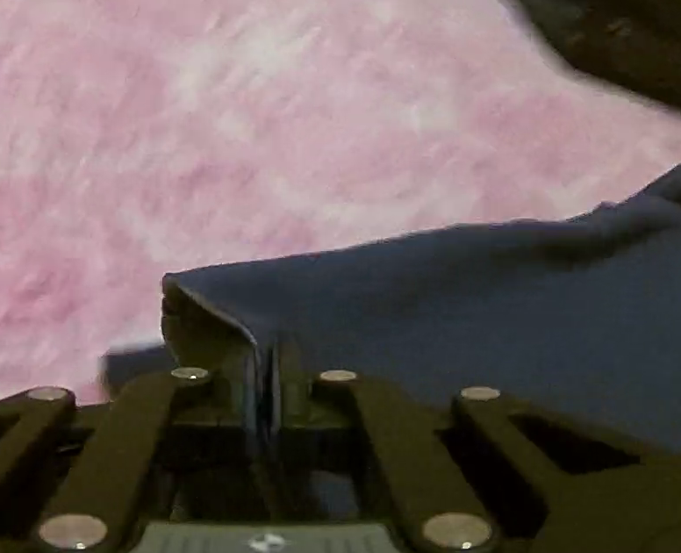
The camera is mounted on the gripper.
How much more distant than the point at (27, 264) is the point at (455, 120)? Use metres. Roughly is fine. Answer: Roughly 0.26 meters
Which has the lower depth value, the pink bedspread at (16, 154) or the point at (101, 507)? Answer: The point at (101, 507)
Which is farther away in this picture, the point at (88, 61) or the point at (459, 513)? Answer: The point at (88, 61)
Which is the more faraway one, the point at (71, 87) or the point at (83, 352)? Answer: The point at (71, 87)
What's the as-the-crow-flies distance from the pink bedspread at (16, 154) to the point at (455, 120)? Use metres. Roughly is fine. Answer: Roughly 0.33 meters
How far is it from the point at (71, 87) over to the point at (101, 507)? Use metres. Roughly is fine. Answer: Roughly 0.28 meters
